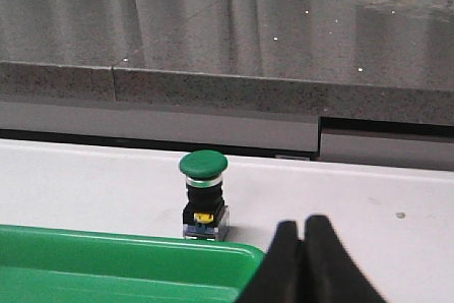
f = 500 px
Scanning sideways across the image, starting from which edge, left or right, would the green tray at pixel (72, 301) turn up sooner?
Options: left | right
left
In photo terms, if a rope tied to the green tray at pixel (72, 301) is pulled leftwards, does the green tray at pixel (72, 301) move away from the centre or toward the centre?
Options: away from the centre | toward the centre
away from the centre
